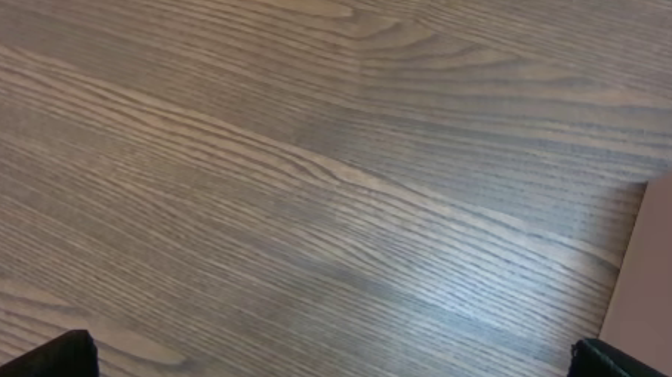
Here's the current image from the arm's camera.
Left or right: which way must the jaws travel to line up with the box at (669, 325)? Right, I think.
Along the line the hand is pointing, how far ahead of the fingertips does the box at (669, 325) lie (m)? Roughly 0.11m.
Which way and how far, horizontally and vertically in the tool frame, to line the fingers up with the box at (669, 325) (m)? Go 0.16m right and 0.09m down.
